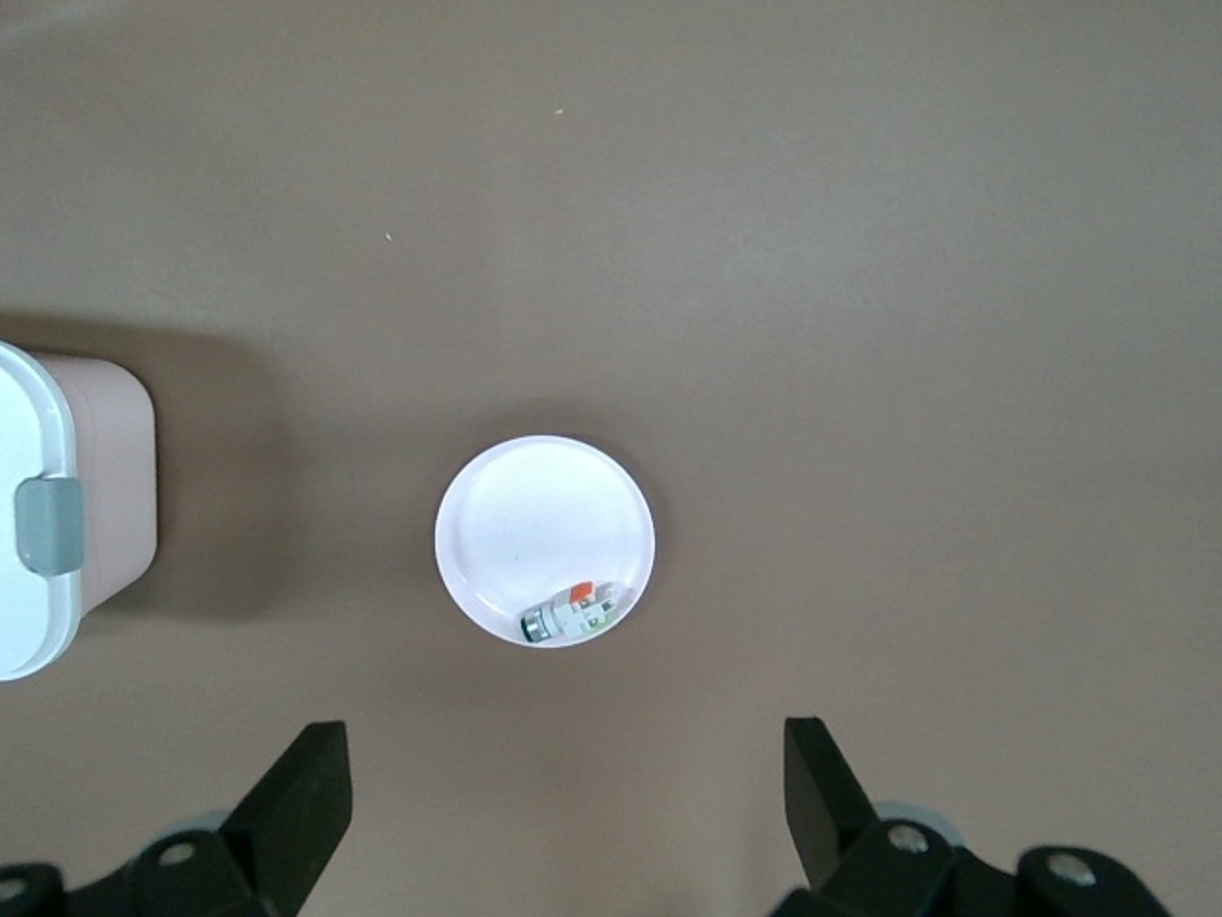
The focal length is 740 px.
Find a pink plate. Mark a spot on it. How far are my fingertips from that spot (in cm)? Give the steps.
Where the fingertips would meet: at (566, 730), depth ≈ 16.4 cm
Pink plate: at (545, 526), depth ≈ 63.0 cm
Forward = object depth − fingertip depth = 63.0 − 16.4 = 46.6 cm
Right of the fingertips ≈ -4.9 cm
Down from the fingertips ≈ -0.5 cm
Distance = √(forward² + right² + down²) = √(46.6² + (-4.9)² + (-0.5)²) = 46.9 cm
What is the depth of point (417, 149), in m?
0.581
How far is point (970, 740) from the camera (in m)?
0.659
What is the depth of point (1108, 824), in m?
0.670
